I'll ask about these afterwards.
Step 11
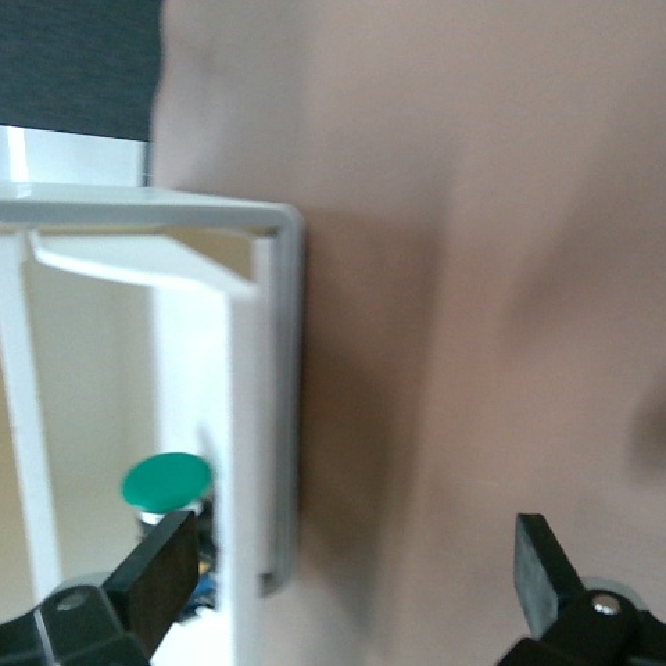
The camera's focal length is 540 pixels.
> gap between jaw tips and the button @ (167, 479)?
210 mm
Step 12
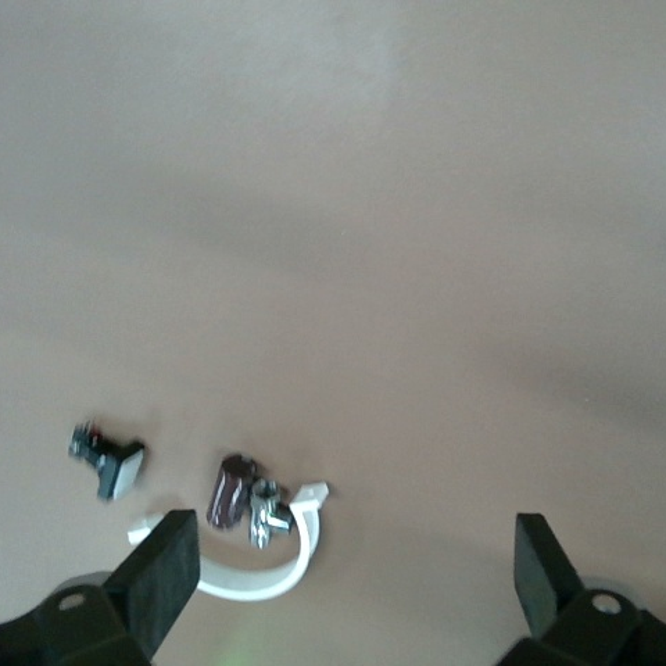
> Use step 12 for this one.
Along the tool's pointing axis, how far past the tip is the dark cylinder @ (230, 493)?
266 mm
